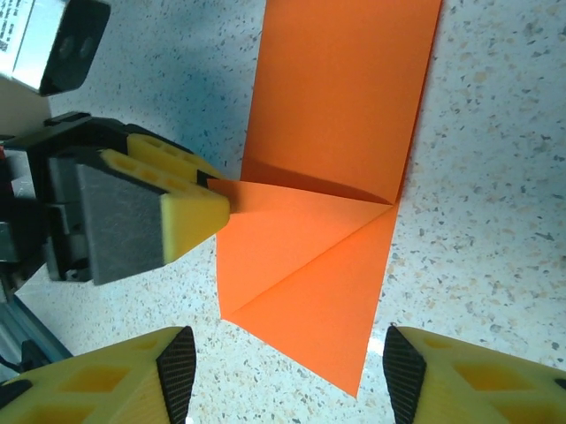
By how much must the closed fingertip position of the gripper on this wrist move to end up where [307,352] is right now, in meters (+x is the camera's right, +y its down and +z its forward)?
(0.011, 0.039, 0.092)

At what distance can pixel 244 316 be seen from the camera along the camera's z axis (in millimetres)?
214

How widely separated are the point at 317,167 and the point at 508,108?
8.4 cm

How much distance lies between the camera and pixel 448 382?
0.062 m

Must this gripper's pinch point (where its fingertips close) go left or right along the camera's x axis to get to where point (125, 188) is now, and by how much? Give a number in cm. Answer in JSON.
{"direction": "left", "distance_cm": 6.6}

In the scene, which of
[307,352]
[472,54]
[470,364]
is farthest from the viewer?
[307,352]

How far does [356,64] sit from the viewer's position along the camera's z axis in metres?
0.161

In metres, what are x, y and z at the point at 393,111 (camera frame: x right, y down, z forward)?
(0.048, -0.045, 0.151)

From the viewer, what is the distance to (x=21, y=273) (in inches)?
5.77

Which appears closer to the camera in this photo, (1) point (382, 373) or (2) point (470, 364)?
(2) point (470, 364)

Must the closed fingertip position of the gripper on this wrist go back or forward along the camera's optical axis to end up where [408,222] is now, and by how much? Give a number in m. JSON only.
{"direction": "forward", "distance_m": 0.056}

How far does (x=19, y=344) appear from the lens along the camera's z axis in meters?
0.538

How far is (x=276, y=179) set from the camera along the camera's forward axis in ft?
0.637

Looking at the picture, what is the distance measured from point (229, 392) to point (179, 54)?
239mm

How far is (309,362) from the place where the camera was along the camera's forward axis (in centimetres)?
18.4

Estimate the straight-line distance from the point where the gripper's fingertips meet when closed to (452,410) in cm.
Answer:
4.4

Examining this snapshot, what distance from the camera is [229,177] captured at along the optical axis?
0.220m

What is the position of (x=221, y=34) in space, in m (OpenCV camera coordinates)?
(-0.040, -0.116, 0.221)

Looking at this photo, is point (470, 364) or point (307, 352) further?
point (307, 352)

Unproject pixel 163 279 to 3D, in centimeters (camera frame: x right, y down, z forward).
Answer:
(-9.6, 5.1, 27.3)

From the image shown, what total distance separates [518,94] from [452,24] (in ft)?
0.128

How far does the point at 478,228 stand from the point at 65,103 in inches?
17.25

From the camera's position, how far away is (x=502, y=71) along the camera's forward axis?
12.5 cm

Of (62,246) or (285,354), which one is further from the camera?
(285,354)

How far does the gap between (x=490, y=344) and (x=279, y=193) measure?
110 mm

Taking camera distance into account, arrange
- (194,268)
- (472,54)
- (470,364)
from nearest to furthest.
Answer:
(470,364) → (472,54) → (194,268)

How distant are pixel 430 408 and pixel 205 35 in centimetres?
24.3
